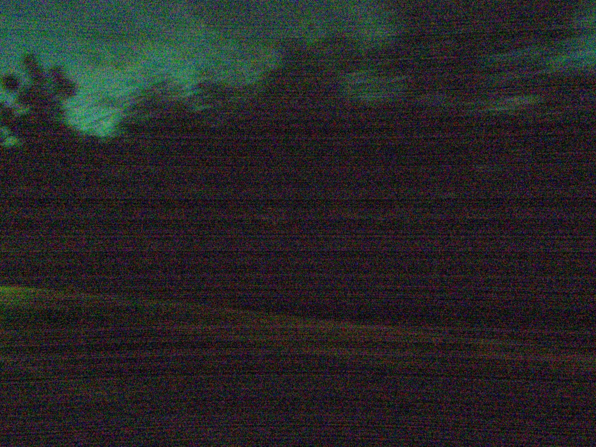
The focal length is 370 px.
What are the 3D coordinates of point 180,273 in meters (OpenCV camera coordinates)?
(-2.16, 0.88, 6.65)

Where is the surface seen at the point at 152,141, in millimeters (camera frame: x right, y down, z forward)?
(-2685, -1446, 6688)

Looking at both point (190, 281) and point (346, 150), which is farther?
point (190, 281)

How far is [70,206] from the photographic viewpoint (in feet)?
30.5

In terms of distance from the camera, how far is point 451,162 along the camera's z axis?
5178mm

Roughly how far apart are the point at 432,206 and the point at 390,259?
1.85 m

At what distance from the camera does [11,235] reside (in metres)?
13.1

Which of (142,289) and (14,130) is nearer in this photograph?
(142,289)

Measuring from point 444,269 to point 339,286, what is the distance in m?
1.47

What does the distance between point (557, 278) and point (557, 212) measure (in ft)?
2.43

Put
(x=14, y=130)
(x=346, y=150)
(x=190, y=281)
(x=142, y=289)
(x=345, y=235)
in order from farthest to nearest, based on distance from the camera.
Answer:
(x=14, y=130)
(x=142, y=289)
(x=190, y=281)
(x=345, y=235)
(x=346, y=150)

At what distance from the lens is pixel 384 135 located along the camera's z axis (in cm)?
472

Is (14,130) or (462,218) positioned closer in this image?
(462,218)

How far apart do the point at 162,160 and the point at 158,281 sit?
2.50 metres

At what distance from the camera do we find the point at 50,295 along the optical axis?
16.9 ft

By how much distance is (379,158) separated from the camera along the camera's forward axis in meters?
4.50

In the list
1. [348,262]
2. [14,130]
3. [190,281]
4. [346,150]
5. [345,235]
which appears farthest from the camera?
[14,130]

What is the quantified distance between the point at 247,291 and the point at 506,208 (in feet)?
13.6

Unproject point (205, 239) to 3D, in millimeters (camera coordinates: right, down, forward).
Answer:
(-1652, 274, 6447)

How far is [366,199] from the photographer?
19.0ft

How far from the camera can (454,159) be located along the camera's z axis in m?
5.15

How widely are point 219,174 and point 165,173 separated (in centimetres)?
115

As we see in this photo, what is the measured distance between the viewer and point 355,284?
17.8 feet
